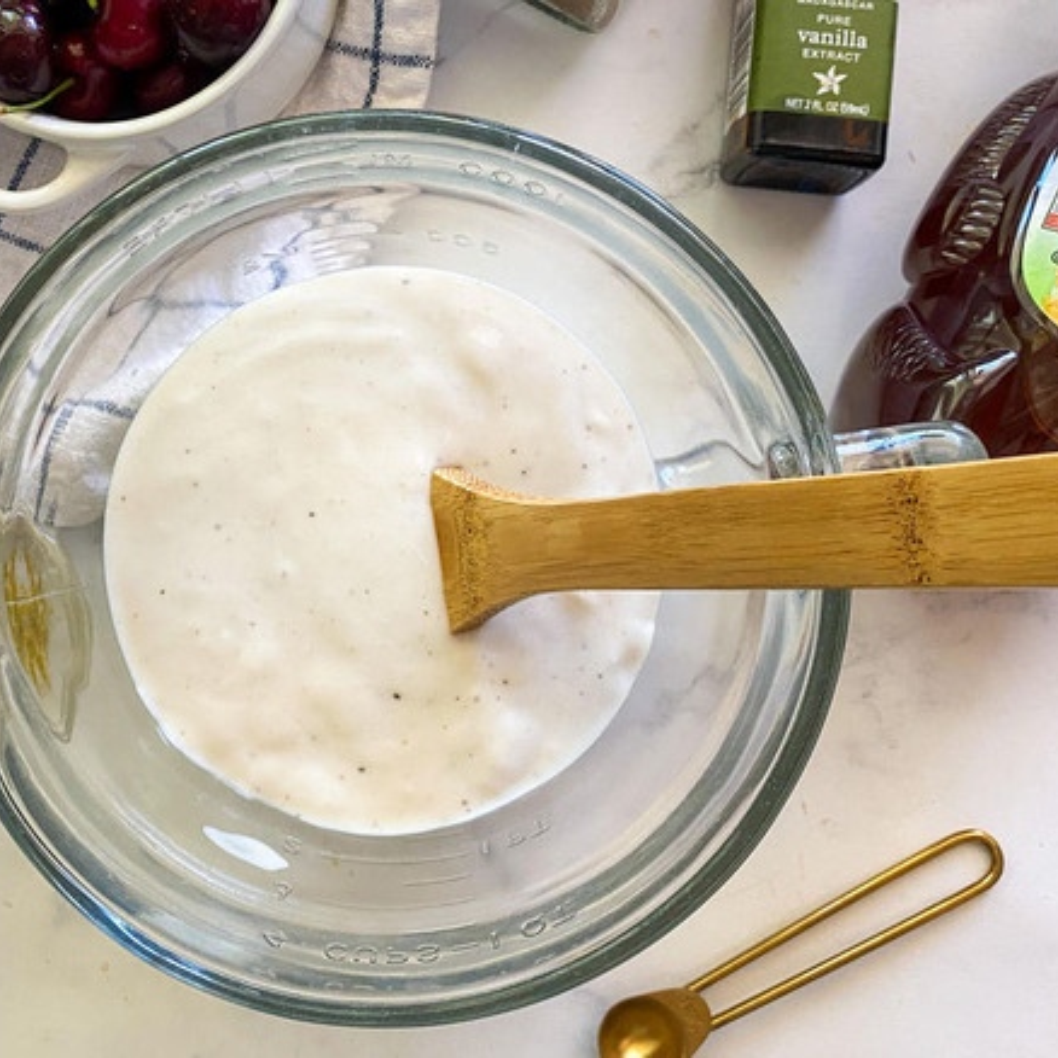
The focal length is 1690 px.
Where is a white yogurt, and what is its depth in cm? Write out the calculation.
Pixel: (353, 554)
Edge pixels: (363, 829), (373, 269)
Span in the image = sqrt((373 - 363)^2 + (829 - 269)^2) = 560 px
Physical span ≈ 12.7 cm
Depth = focal length * physical span / span in the image = 1690 * 12.7 / 560 = 38.3 cm
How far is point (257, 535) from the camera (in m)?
0.38
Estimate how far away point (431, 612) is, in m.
0.38
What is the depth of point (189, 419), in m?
0.39
